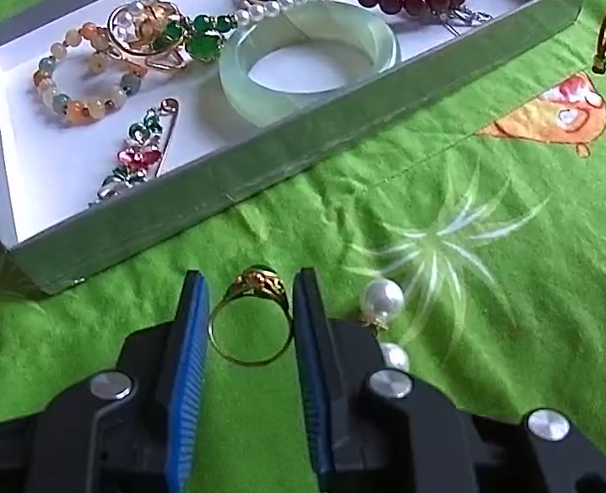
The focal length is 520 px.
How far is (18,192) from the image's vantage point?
19.8 centimetres

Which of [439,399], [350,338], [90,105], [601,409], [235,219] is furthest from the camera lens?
[90,105]

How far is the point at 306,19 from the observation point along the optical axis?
226mm

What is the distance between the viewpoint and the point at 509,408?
144 mm

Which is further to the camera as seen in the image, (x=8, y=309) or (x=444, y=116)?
(x=444, y=116)

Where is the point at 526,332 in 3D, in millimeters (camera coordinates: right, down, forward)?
(72, 29, 156)

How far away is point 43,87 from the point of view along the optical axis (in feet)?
0.75

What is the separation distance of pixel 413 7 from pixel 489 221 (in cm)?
11.6

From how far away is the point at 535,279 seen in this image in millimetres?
165

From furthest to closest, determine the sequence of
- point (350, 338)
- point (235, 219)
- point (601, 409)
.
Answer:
point (235, 219), point (601, 409), point (350, 338)

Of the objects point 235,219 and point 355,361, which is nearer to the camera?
point 355,361

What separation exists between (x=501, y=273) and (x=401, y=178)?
0.05m

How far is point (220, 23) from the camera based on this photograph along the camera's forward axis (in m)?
0.21

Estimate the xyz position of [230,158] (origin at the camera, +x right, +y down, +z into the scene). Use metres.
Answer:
(-0.024, -0.029, 0.170)

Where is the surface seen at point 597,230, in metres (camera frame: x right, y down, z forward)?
(0.109, -0.002, 0.171)

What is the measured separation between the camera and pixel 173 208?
0.17 metres

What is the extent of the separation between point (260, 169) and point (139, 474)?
13.1cm

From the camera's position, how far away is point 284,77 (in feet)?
0.73

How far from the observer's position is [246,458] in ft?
0.47

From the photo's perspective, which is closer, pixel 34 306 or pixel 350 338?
pixel 350 338

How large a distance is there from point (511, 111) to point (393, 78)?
2.34 inches

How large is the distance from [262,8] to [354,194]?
96 millimetres

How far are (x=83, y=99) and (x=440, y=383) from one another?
202 millimetres
